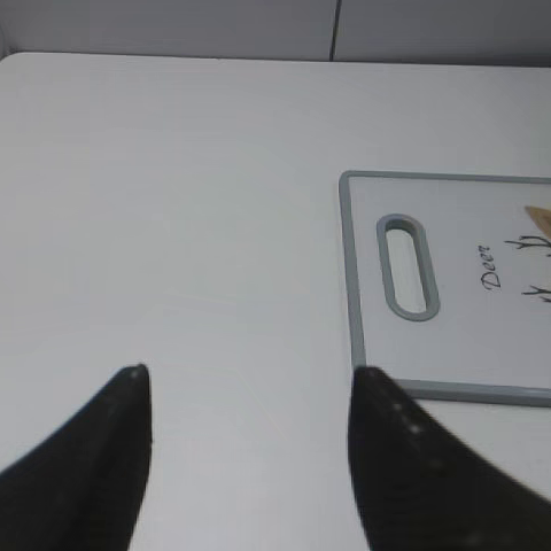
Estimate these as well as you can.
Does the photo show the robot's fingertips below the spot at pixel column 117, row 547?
No.
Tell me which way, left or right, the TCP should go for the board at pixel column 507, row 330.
Looks like right.
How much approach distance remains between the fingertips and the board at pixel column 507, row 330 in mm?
The board at pixel column 507, row 330: 266 mm.
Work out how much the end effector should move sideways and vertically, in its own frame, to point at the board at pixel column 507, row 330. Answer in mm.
It's 190 mm to the right and 120 mm down.
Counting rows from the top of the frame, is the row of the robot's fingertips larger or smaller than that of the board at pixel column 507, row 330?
The row number is larger for the robot's fingertips.
